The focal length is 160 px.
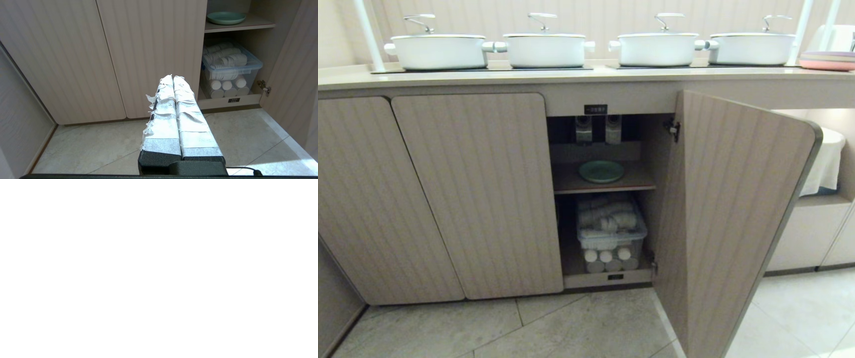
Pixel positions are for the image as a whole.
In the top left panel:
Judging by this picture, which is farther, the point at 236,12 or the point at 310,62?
the point at 236,12

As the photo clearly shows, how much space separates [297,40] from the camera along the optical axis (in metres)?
0.683

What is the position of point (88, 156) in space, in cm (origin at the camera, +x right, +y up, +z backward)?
(-36.6, -33.6, -82.6)

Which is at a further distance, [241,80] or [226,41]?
[226,41]

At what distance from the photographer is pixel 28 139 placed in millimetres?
792

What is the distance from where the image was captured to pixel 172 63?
0.759m

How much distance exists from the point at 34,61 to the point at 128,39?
0.430 metres

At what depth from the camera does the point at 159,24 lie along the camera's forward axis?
0.646 m

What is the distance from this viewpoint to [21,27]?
614mm

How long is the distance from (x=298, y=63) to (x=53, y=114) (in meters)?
1.257

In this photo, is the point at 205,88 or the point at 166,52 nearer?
the point at 166,52

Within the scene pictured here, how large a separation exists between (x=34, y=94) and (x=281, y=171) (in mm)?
1275

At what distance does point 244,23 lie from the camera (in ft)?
2.752

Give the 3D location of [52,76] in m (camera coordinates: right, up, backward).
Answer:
(-0.506, 0.070, -0.756)

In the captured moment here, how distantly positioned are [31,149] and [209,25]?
1113 mm

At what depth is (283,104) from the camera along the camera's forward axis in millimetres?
805

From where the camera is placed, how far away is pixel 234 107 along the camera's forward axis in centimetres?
101.7
